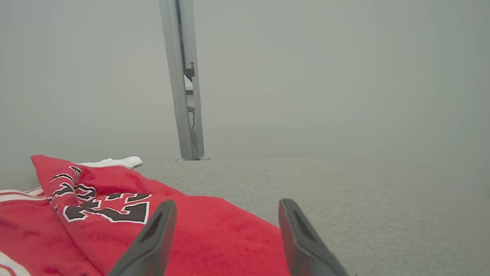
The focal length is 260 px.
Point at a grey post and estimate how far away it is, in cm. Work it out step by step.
Location: (178, 71)
Edges: (169, 70), (195, 67)
Apparent size = √((195 - 169)² + (70 - 67)²) = 26 px
Physical size ≈ 6.8 cm
Distance = focal length × physical size / apparent size = 260 × 6.8 / 26 = 68.0 cm
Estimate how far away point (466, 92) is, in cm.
63.2
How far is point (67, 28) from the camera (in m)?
0.608
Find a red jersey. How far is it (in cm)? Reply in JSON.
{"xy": [214, 268], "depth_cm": 21.0}
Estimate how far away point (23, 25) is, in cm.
60.6
